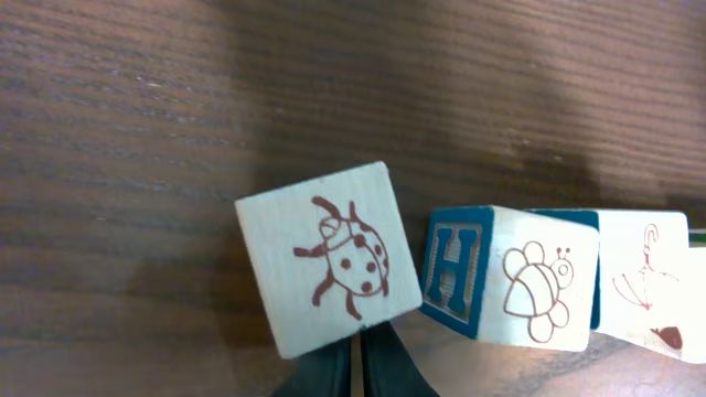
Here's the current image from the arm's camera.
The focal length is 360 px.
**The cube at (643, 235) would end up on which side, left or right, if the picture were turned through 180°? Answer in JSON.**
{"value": "left"}

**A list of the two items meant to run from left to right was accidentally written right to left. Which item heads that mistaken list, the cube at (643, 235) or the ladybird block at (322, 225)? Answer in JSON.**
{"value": "the cube"}

